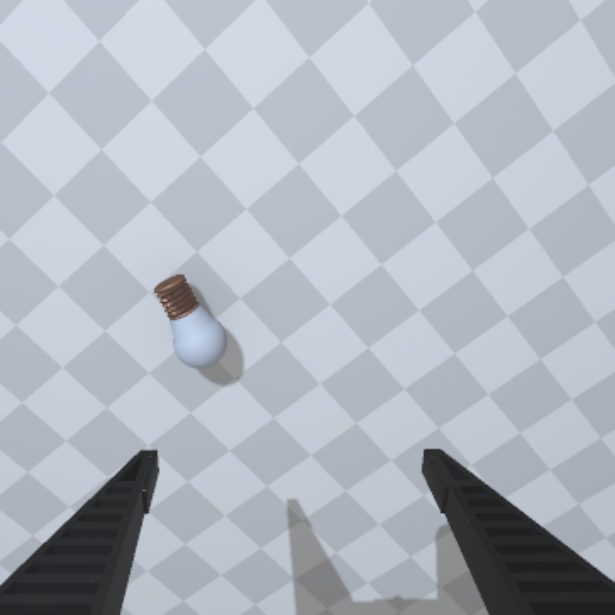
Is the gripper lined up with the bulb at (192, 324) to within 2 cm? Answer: no
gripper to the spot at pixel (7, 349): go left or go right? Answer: left
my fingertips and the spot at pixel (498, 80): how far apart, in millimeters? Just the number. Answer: 157
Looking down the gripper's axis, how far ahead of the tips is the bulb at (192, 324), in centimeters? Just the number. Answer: 7.3
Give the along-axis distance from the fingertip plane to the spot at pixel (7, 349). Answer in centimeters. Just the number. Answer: 9.2
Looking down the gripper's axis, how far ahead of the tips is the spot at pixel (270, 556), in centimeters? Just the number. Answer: 9.1
